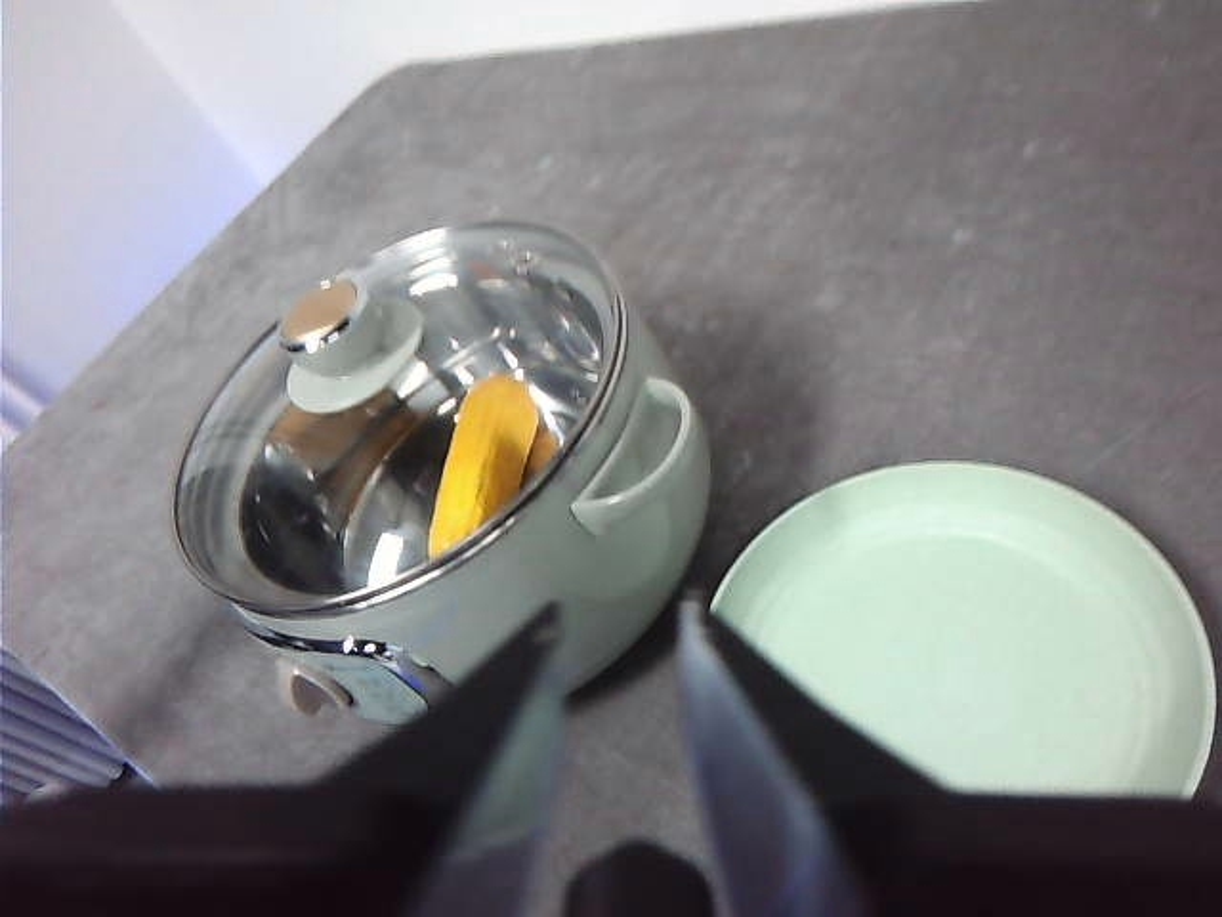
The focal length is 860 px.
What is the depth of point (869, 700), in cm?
37.4
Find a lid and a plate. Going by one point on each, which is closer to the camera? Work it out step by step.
Lid: at (316, 453), depth ≈ 49.4 cm
Plate: at (969, 610), depth ≈ 38.0 cm
Compare the depths: 38.0 < 49.4
Closer: plate
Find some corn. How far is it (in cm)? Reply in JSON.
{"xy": [499, 419], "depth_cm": 47.0}
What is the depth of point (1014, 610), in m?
0.372
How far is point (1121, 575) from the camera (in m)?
0.352
